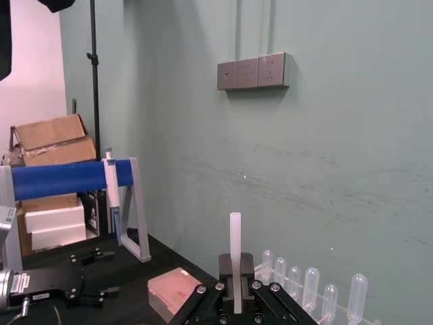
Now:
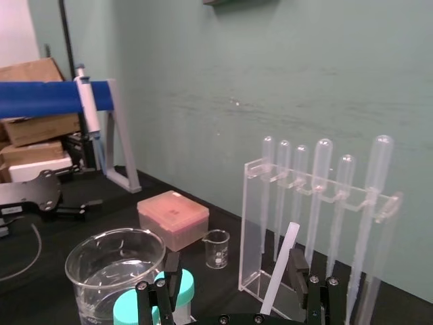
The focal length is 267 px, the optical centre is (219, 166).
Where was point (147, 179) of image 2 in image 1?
[156, 246]
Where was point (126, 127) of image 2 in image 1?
[142, 200]
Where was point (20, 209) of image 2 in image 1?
[48, 295]
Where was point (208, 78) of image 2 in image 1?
[219, 150]
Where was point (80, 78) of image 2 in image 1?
[107, 161]
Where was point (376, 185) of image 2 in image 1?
[356, 313]
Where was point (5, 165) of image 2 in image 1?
[21, 211]
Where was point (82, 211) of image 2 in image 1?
[101, 299]
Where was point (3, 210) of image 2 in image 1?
[33, 297]
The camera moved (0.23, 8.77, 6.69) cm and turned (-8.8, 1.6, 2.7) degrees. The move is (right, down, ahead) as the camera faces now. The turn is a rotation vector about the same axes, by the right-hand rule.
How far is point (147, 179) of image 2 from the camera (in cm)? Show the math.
In image 1: (156, 246)
Lens distortion: small
Without the rotation = (156, 246) rotated by (8.8, -1.6, -2.7) degrees = (153, 206)
Parallax in y = 206 − 179 = 27 px
Pixels from centre = 206 − 166 = 40 px
Depth = (focal length × move down − pixels from centre × move ahead) ÷ parallax = (267 × 8.77 − 40 × 6.69) ÷ 27 = (2341.59 − 267.6) ÷ 27 = 2073.99 ÷ 27 = 76.8 cm
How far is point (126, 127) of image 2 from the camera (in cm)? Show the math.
In image 1: (142, 200)
Lens distortion: small
Without the rotation = (142, 200) rotated by (8.8, -1.6, -2.7) degrees = (135, 163)
Parallax in y = 163 − 127 = 36 px
Pixels from centre = 163 − 166 = -3 px
Depth = (focal length × move down − pixels from centre × move ahead) ÷ parallax = (267 × 8.77 − (-3) × 6.69) ÷ 36 = (2341.59 − (-20.07)) ÷ 36 = 2361.66 ÷ 36 = 65.6 cm
